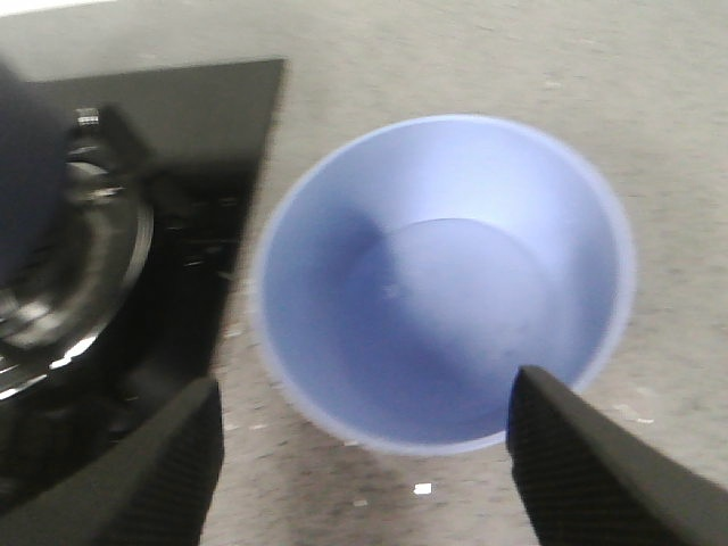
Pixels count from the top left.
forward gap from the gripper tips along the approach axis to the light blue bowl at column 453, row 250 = 17.1 centimetres
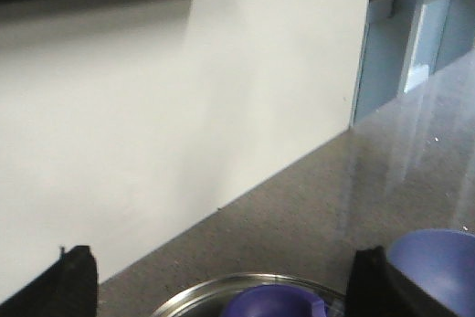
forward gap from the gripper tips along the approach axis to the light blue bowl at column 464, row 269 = 28.9 centimetres
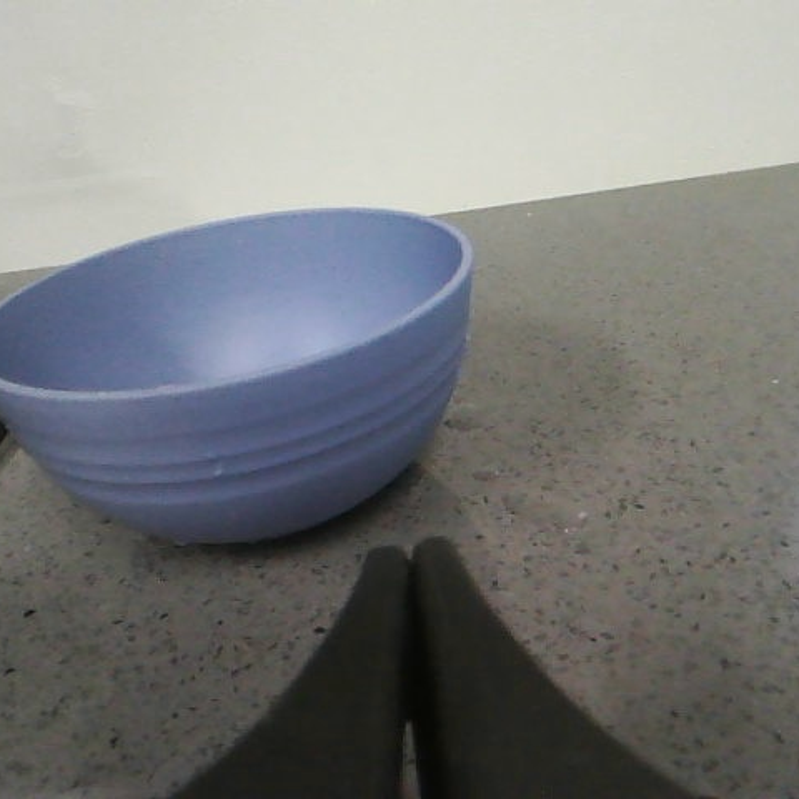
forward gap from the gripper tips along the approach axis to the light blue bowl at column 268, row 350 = 20.6 centimetres
